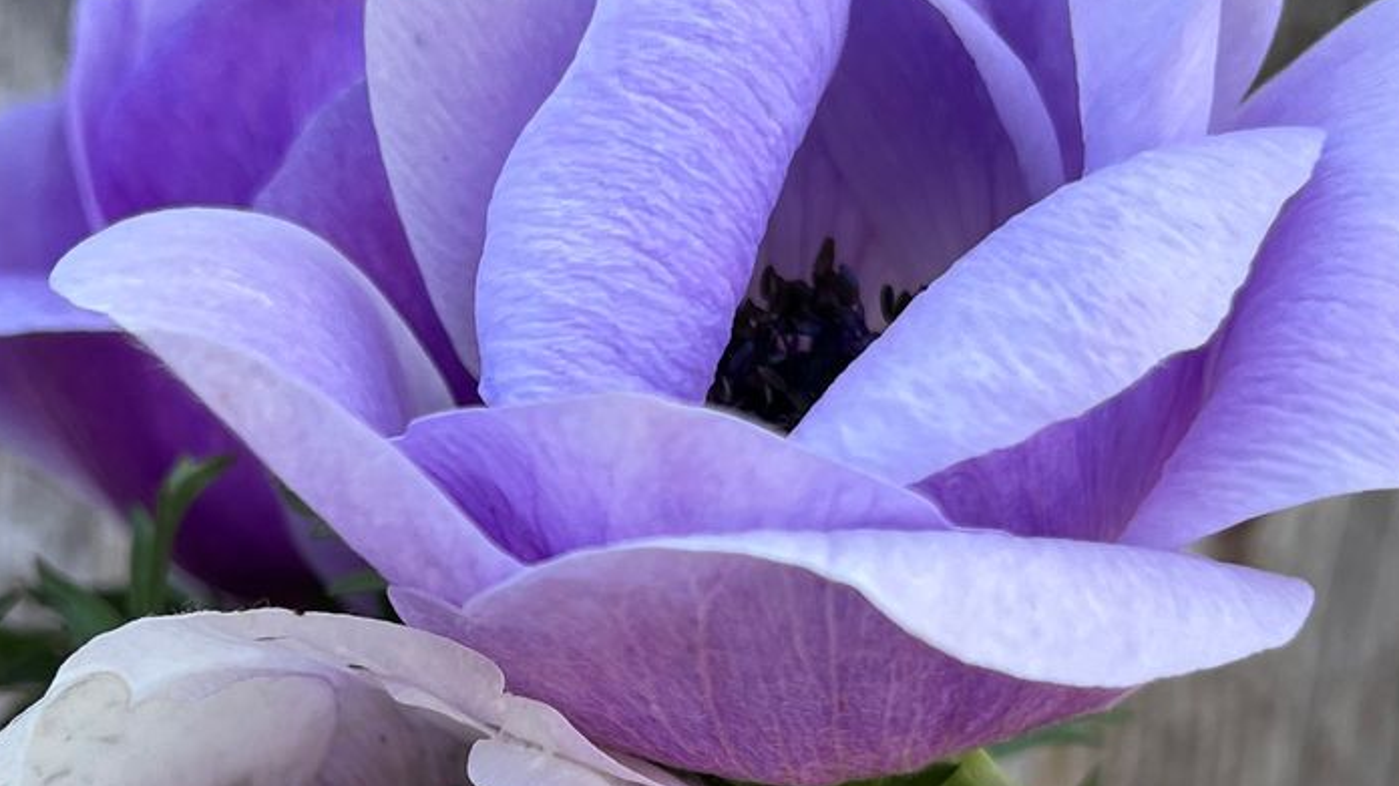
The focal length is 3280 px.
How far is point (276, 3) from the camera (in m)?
0.24
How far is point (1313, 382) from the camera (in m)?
0.18
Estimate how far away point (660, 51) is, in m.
0.19
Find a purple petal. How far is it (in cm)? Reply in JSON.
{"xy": [849, 642], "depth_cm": 18.3}
